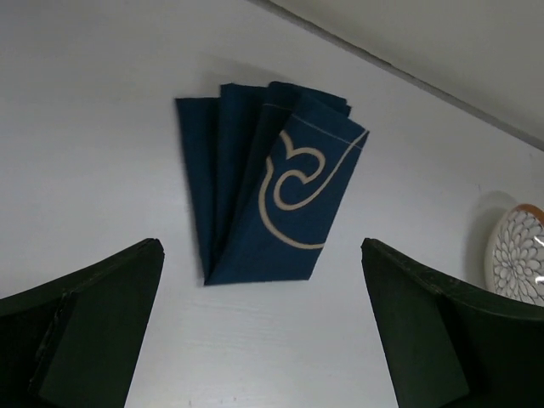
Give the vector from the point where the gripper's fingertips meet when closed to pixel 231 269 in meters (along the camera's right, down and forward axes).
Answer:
(-0.033, 0.039, 0.154)

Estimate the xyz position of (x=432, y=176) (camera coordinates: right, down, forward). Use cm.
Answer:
(22.6, -4.7, 47.4)

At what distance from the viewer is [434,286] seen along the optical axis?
0.09 m

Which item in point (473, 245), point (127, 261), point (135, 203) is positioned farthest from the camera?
point (473, 245)

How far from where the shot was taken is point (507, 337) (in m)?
0.06

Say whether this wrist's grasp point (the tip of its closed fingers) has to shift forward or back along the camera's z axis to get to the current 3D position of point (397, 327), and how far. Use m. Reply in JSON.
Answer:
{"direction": "back", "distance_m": 0.041}

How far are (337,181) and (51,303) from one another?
25.2cm

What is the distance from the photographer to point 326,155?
27.4 cm

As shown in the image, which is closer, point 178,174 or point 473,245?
point 178,174

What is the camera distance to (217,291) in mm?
320

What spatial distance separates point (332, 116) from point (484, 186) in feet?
1.30

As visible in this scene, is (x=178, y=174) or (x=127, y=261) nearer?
(x=127, y=261)

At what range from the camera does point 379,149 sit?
431 millimetres

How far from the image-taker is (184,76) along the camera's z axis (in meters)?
0.32

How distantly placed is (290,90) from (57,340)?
0.25m

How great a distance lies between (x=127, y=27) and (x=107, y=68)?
0.04 meters

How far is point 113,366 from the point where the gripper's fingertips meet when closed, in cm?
7.2

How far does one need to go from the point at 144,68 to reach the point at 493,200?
544 millimetres

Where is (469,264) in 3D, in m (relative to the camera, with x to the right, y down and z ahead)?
(0.293, 0.084, 0.496)

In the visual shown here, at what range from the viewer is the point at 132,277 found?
118mm

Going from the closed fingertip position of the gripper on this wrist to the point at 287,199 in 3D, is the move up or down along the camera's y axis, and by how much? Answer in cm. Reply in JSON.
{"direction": "up", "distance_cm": 2.4}

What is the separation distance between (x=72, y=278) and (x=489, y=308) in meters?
0.11

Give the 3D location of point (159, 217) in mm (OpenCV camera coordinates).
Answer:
(-104, 7, 301)

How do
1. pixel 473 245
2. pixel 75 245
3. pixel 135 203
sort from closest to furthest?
pixel 75 245 → pixel 135 203 → pixel 473 245

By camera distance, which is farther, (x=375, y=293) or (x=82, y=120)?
(x=82, y=120)

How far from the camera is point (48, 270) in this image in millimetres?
260

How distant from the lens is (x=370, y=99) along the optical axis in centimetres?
43.2
